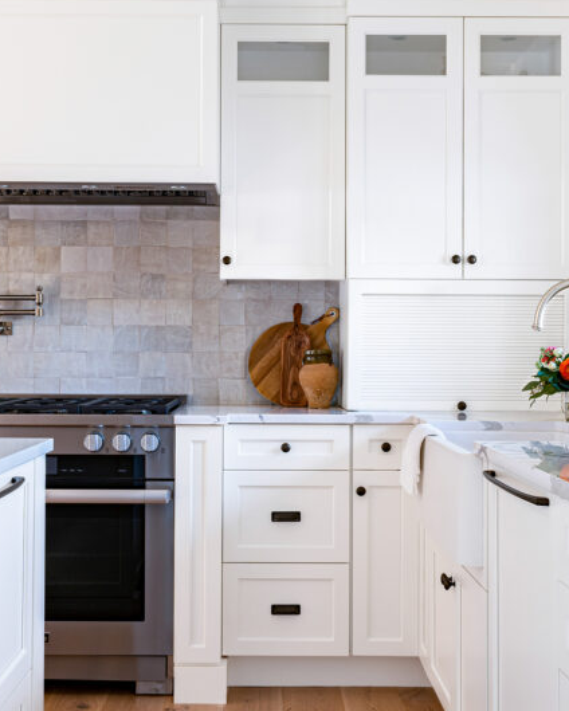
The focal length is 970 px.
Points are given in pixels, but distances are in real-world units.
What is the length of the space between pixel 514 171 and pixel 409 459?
3.99 feet

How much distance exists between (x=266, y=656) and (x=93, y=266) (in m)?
1.66

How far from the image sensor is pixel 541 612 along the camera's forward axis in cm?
172

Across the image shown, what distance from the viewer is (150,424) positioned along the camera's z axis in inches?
123

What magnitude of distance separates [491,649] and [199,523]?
130 cm

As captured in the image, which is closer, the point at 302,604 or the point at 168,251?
the point at 302,604

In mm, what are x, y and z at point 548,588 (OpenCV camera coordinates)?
(463, 411, 1693)

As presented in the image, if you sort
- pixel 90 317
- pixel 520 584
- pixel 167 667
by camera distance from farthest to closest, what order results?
pixel 90 317 > pixel 167 667 > pixel 520 584

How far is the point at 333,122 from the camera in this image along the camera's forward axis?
3.50 metres

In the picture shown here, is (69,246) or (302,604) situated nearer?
(302,604)

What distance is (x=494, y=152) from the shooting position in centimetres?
347

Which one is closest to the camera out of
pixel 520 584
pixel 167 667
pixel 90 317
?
pixel 520 584

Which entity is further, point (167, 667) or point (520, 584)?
point (167, 667)

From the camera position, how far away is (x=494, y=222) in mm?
3465

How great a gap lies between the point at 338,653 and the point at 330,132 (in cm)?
181

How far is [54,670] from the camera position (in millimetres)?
3132

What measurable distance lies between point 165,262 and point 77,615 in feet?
4.71

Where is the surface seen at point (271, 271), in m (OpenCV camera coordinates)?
(-0.05, -0.29, 3.49)

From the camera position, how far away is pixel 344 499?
3203 millimetres

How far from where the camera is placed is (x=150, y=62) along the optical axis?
3.32 m

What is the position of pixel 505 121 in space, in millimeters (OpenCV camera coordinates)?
(761, -803, 3477)

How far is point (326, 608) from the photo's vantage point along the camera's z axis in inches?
126

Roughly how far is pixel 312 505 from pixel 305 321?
894 millimetres
